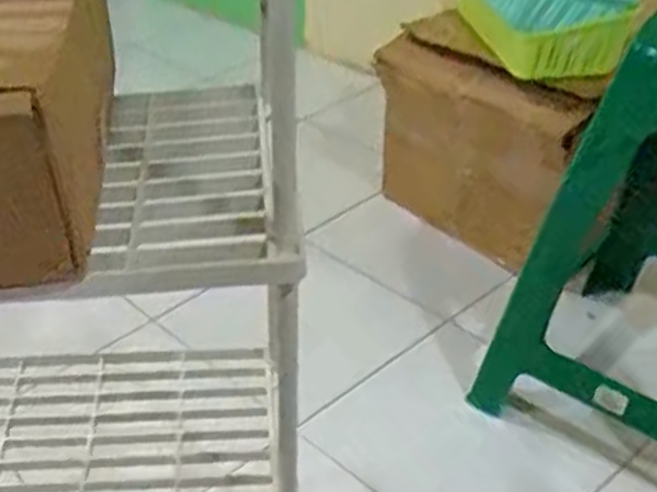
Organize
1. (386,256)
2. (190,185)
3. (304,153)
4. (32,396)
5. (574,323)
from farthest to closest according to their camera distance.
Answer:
(304,153)
(386,256)
(574,323)
(32,396)
(190,185)

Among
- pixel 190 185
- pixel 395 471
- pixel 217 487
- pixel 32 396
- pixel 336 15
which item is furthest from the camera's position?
pixel 336 15

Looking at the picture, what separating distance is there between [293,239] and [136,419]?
12.64 inches

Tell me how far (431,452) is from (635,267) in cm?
40.7

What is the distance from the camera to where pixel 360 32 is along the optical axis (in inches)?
80.58

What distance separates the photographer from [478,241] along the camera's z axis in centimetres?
137.4

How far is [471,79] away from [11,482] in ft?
2.845

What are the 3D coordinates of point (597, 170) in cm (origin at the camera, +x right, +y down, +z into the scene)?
(27.6, -7.6, 93.4)

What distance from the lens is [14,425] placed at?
2.193ft

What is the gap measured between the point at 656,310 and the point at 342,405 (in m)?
0.456

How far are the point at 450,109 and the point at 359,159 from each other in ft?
1.514

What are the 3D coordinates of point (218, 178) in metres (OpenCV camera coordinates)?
(-0.067, -0.041, 0.505)

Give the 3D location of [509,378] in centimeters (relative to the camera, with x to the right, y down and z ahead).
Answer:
(21.5, 16.2, 103.5)

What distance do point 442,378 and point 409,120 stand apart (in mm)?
429

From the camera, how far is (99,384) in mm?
705

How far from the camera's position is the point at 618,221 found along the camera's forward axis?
115.2 centimetres

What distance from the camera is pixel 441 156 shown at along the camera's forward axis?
1327mm

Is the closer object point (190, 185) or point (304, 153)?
point (190, 185)

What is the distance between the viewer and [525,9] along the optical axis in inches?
42.87

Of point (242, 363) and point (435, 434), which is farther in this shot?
point (435, 434)

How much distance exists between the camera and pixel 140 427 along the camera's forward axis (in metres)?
0.671

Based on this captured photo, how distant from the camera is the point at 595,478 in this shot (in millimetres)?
985

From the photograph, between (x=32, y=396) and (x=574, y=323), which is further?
(x=574, y=323)
